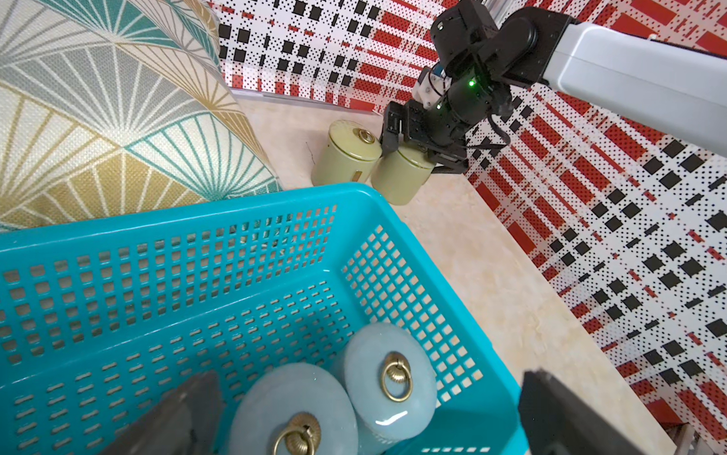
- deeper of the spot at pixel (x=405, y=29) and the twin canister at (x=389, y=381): The spot at pixel (x=405, y=29).
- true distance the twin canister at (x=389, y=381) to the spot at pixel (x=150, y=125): 24.3 cm.
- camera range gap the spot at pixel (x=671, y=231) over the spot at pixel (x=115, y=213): 29.1 cm.
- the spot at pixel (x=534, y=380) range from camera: 9.2 cm.
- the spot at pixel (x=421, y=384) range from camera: 25.4 cm.
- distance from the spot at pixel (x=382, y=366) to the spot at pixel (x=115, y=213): 21.5 cm.
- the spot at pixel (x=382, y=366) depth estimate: 24.9 cm.
